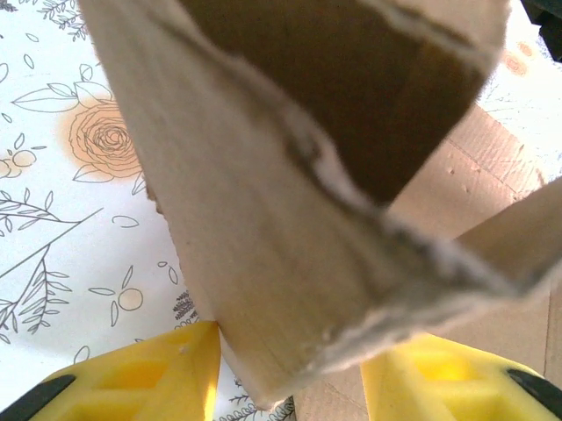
In terms of distance to the camera, which is greater: pixel column 26, row 139 or pixel column 525, row 371?
Answer: Pixel column 26, row 139.
In terms of distance to the camera, which is greater: pixel column 546, row 317 or pixel column 28, row 162?
Answer: Pixel column 546, row 317.
In terms of distance to the camera, which is greater: pixel column 229, row 397 or pixel column 191, row 331?
Answer: Pixel column 229, row 397.
How far from the camera would you say pixel column 83, row 378 is? Roughly is fine.
Answer: 6 cm.
